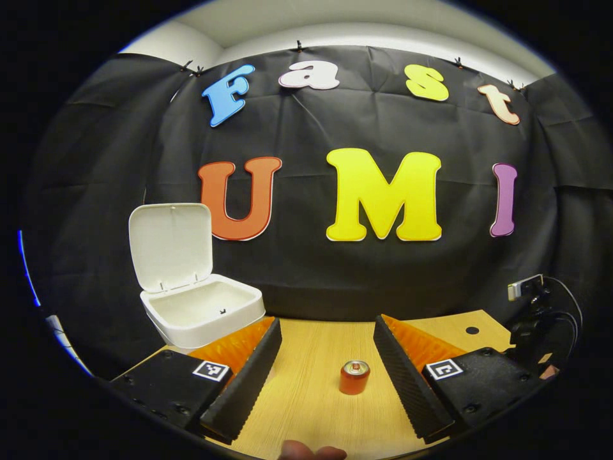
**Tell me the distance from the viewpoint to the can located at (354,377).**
The can located at (354,377) is at a depth of 30.5 cm.

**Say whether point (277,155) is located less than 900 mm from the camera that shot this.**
Yep.

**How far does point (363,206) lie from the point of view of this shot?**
The z-distance from the camera to point (363,206) is 56.8 cm.

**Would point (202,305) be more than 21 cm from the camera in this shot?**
Yep.

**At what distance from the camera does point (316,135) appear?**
The camera is separated from point (316,135) by 58.8 cm.

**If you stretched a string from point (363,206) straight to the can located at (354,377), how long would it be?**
The 3D distance between point (363,206) and the can located at (354,377) comes to 50.0 cm.

